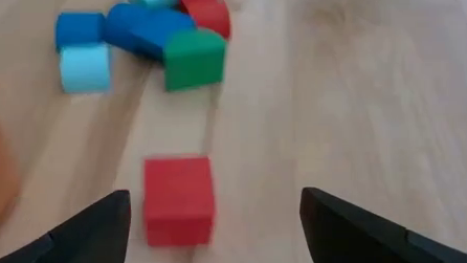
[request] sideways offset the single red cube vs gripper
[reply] 0.5 inches to the left
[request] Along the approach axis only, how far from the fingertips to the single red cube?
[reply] 1.0 inches
